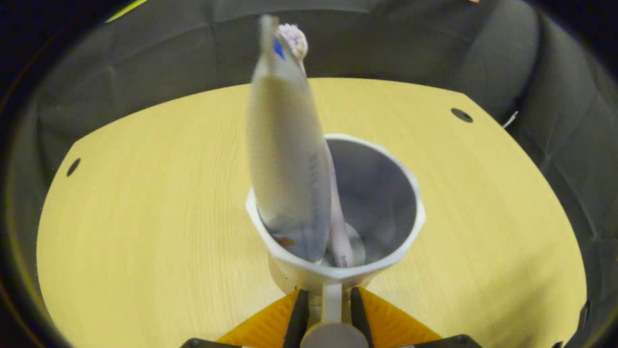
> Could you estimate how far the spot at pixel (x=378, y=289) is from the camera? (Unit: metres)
0.163 m, roughly.
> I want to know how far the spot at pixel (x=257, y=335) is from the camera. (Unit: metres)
0.069 m from the camera.
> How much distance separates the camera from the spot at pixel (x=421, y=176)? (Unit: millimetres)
Around 260 mm.
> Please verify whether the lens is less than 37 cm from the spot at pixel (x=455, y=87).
no
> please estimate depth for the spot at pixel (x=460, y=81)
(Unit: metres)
Roughly 0.526 m.
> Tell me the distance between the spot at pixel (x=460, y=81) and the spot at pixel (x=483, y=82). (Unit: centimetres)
~8.6 cm
